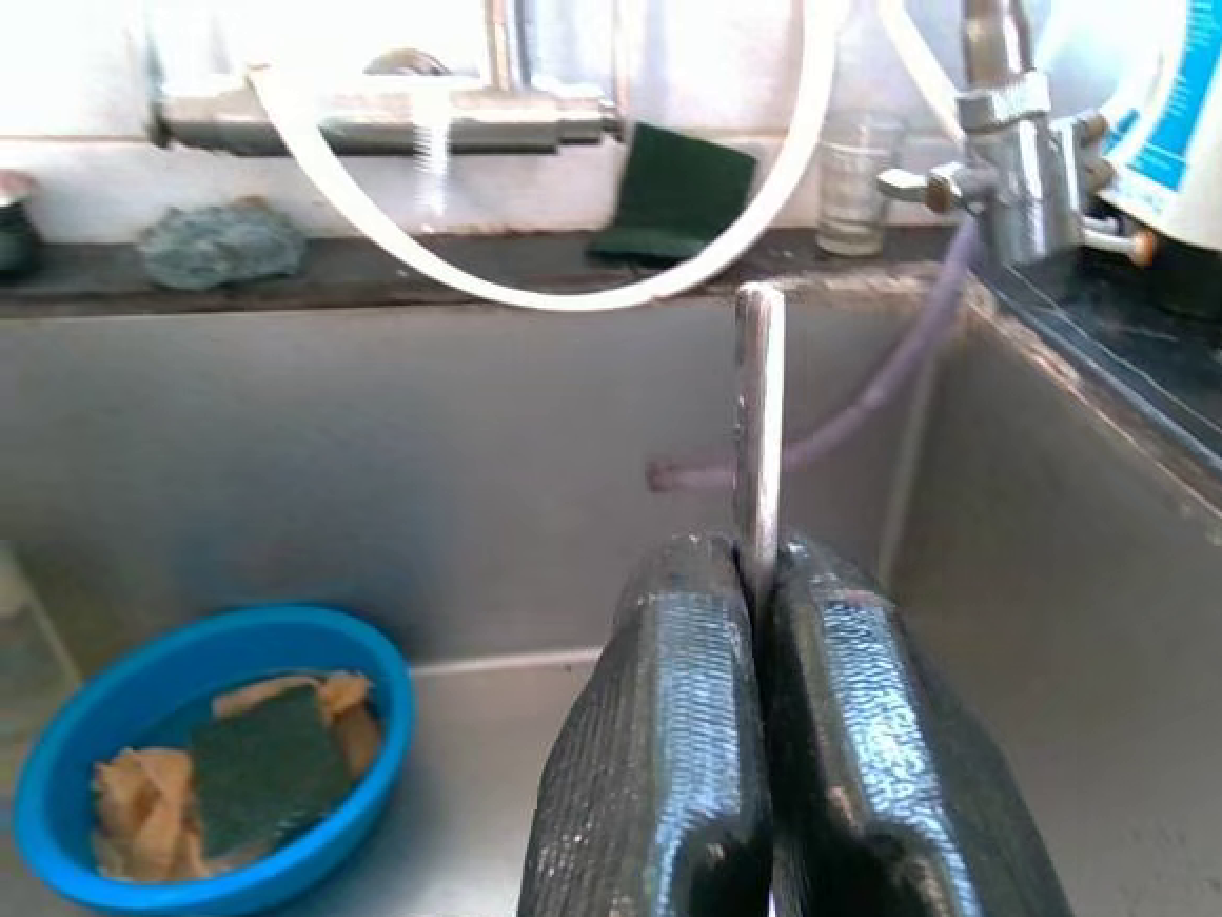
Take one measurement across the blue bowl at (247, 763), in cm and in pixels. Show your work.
Actual size ≈ 15.9 cm
Endpoints: (26, 763), (401, 763)
Apparent size = 401 - 26 = 375 px
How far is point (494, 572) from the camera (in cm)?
44.5
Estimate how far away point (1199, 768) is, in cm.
25.9
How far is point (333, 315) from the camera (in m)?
0.36
